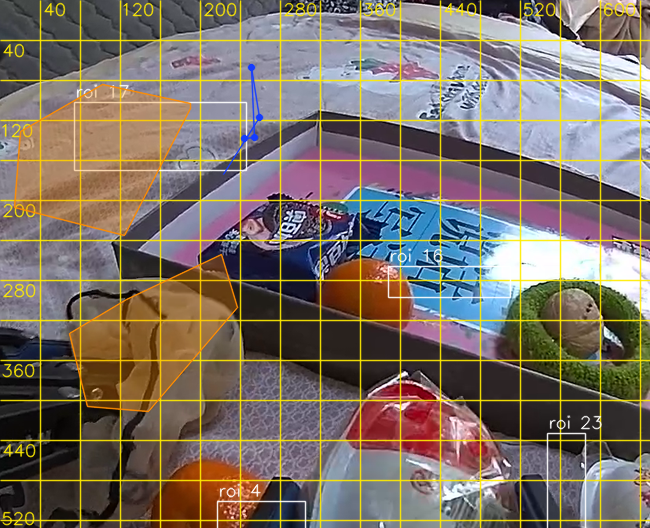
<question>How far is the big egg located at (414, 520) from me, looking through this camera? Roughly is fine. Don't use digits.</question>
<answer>Eighty-three millimetres</answer>
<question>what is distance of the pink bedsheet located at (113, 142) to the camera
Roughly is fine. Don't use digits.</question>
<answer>Three hundred ninety-six millimetres</answer>
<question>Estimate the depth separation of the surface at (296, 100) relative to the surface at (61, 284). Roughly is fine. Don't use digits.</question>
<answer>Two hundred forty-two millimetres</answer>
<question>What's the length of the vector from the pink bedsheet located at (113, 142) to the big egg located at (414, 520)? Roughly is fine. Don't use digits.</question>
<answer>Four hundred ten millimetres</answer>
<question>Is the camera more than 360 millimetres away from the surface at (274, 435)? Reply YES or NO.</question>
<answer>NO</answer>
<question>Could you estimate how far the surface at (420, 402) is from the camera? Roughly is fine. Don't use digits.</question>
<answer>One hundred six millimetres</answer>
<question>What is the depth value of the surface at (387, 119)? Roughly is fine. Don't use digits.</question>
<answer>Four hundred fifty-two millimetres</answer>
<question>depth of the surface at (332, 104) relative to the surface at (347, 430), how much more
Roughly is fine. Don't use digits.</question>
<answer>Three hundred seventy-four millimetres</answer>
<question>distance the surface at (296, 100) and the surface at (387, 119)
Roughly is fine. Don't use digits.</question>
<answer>Ninety-eight millimetres</answer>
